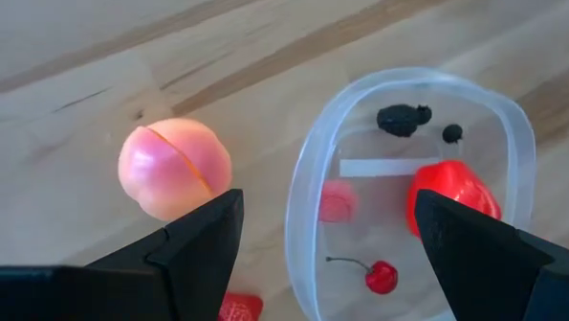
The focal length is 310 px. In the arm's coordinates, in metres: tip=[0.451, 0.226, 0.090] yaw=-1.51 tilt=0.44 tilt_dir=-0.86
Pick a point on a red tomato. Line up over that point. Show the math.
Red tomato: at (447, 177)
Where the gripper would land: (271, 168)
Gap right in the image ≈ 0.113 m
Gap up in the image ≈ -0.007 m
Image right, in the arm's axes = (cos(yaw), sin(yaw)) = (cos(-1.51), sin(-1.51)) = (0.061, -0.998)
Image up, in the arm's axes = (-sin(yaw), cos(yaw)) = (0.998, 0.061)
Move = gap right · image right + gap up · image up = 0.113 · (0.061, -0.998) + (-0.007) · (0.998, 0.061) = (0.000, -0.113) m
Target = tip + move = (0.451, 0.226) + (0.000, -0.113) = (0.451, 0.113) m
Length of the move = √(0.000² + (-0.113)²) = 0.113 m
Already lined up (within 0.02 m)? 0.113 ≥ 0.02, so no
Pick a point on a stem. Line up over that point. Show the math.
Stem: at (328, 259)
Where the gripper would land: (271, 168)
Gap right in the image ≈ 0.042 m
Gap up in the image ≈ -0.068 m
Image right, in the arm's axes = (cos(yaw), sin(yaw)) = (cos(-1.51), sin(-1.51)) = (0.061, -0.998)
Image up, in the arm's axes = (-sin(yaw), cos(yaw)) = (0.998, 0.061)
Move = gap right · image right + gap up · image up = 0.042 · (0.061, -0.998) + (-0.068) · (0.998, 0.061) = (-0.065, -0.046) m
Target = tip + move = (0.451, 0.226) + (-0.065, -0.046) = (0.386, 0.180) m
Length of the move = √((-0.065)² + (-0.046)²) = 0.080 m
Already lined up (within 0.02 m)? 0.080 ≥ 0.02, so no
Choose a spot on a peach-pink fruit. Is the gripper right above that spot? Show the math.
Peach-pink fruit: at (175, 163)
Where the gripper would land: (271, 168)
Gap right in the image ≈ -0.054 m
Gap up in the image ≈ 0.011 m
Image right, in the arm's axes = (cos(yaw), sin(yaw)) = (cos(-1.51), sin(-1.51)) = (0.061, -0.998)
Image up, in the arm's axes = (-sin(yaw), cos(yaw)) = (0.998, 0.061)
Move = gap right · image right + gap up · image up = -0.054 · (0.061, -0.998) + 0.011 · (0.998, 0.061) = (0.008, 0.055) m
Target = tip + move = (0.451, 0.226) + (0.008, 0.055) = (0.459, 0.281) m
Length of the move = √(0.008² + 0.055²) = 0.056 m
Lined up (within 0.02 m)? 0.056 ≥ 0.02, so no
